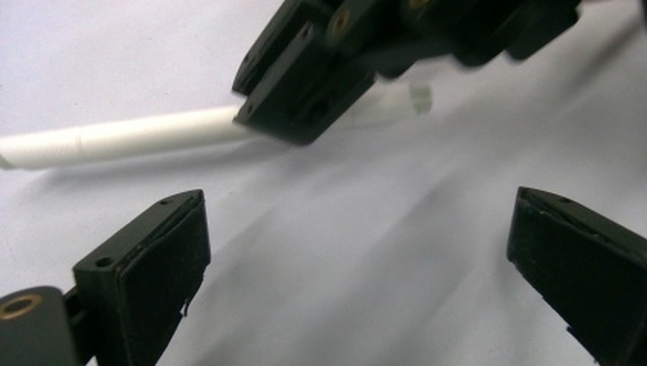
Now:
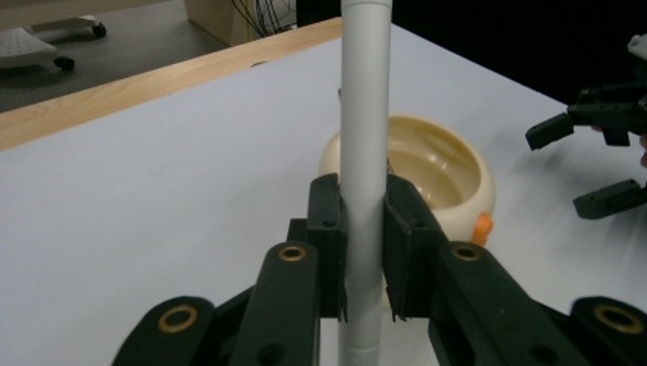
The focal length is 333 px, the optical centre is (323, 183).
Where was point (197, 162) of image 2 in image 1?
out of view
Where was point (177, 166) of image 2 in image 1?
out of view
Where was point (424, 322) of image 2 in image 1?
out of view
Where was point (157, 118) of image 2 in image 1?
out of view
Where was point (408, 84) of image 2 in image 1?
out of view
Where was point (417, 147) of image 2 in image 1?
out of view
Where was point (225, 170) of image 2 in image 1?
out of view
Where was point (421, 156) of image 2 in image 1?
out of view
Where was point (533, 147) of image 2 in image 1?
out of view
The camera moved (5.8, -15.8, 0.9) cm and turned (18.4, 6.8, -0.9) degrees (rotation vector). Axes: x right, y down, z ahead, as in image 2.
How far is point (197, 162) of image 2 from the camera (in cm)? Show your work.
Match in image 1: out of view, so can't triangulate
Depth ≈ 30.7 cm
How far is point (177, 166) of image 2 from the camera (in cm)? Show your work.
Match in image 1: out of view, so can't triangulate
Depth ≈ 30.1 cm
